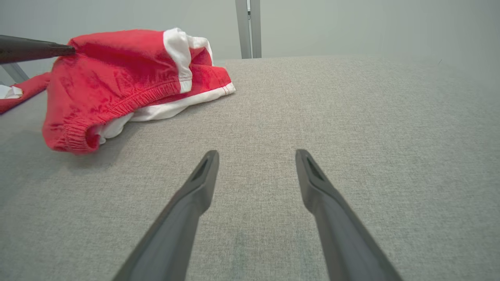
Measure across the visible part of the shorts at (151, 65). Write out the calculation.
Real size ≈ 20.4 cm
Endpoints: (46, 110), (208, 42)
Size in the image = √((208 − 46)² + (110 − 42)²) = 176 px
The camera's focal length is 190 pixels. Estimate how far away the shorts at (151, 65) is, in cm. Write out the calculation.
Depth = focal length × real size ÷ size in the image = 190 × 20.4 ÷ 176 = 22.0 cm
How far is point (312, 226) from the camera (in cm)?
15.6
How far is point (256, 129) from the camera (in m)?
0.233
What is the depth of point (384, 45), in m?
0.655
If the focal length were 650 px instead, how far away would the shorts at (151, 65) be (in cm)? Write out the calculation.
Depth = focal length × real size ÷ size in the image = 650 × 20.4 ÷ 176 = 75.3 cm
